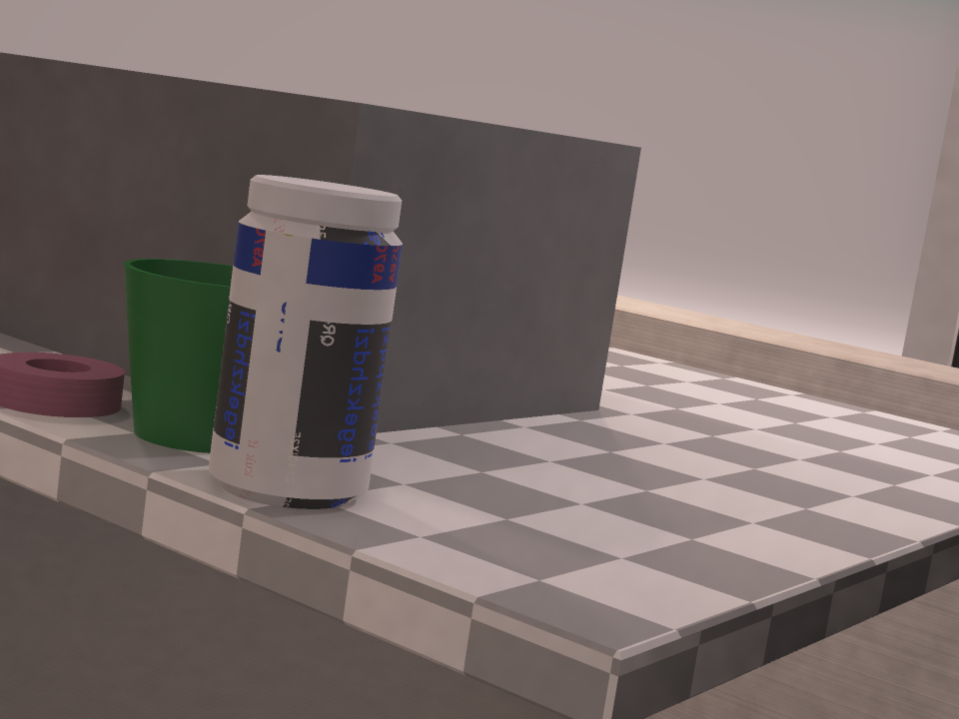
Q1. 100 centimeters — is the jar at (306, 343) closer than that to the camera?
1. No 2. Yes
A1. 2

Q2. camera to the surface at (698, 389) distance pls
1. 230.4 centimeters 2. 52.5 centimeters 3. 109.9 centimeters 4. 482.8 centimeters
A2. 3

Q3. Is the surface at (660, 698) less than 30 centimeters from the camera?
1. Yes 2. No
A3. 2

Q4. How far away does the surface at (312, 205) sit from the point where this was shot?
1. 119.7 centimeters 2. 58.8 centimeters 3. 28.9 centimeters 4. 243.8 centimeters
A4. 2

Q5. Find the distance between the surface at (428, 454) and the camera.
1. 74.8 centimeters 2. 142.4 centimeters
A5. 1

